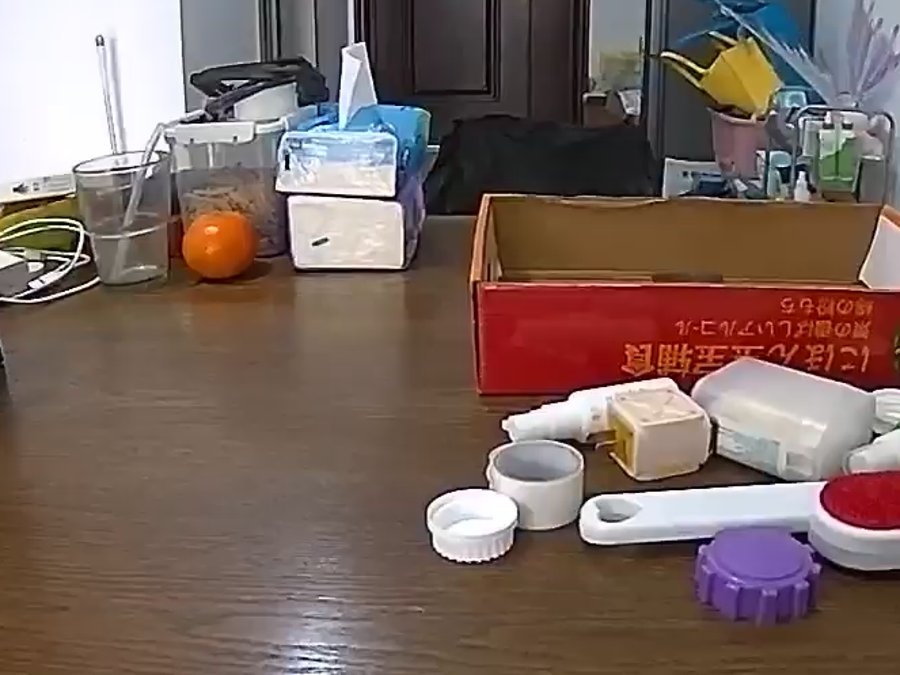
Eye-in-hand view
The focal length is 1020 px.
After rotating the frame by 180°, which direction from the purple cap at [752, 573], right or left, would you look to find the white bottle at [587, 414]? right
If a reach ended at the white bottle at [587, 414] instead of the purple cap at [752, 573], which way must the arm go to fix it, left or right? right
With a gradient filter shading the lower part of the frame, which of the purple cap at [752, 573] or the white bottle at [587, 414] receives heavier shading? the purple cap
